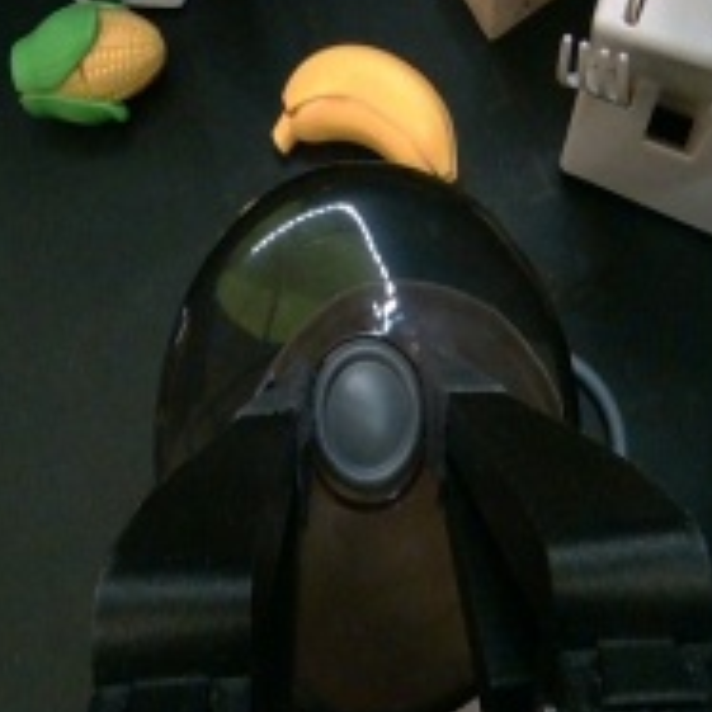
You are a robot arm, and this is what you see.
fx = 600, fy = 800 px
Give a pixel on the corn, and its distance along the optical axis in centimeters. Write can't see it for anything that's not in the picture.
=> column 85, row 62, 32 cm
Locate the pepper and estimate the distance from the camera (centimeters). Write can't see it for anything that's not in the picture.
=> can't see it
Tell me how far into the scene the point at column 561, row 203 sits, measured from the camera.
=> That's 30 cm.
Judge whether the banana lies more than 80 cm away from the camera. Write can't see it for anything that's not in the picture.
=> no
